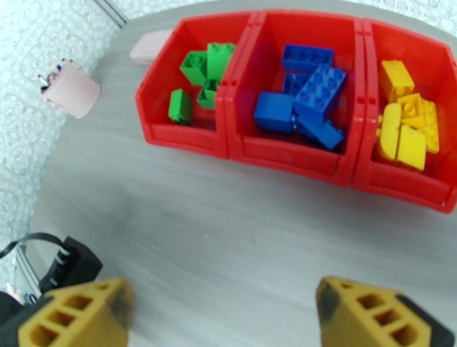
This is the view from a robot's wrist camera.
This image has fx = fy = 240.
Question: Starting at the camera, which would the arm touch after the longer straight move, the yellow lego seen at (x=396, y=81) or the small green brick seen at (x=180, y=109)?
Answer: The small green brick.

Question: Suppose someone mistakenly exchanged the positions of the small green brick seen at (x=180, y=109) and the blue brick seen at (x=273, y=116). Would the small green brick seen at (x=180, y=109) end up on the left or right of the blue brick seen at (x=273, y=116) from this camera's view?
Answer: Right.

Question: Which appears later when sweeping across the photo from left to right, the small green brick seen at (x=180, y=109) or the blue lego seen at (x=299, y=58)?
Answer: The blue lego.

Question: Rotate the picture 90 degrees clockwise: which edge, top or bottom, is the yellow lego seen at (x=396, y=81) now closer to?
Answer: Bottom.

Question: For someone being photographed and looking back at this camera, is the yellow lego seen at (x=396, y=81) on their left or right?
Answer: Left.

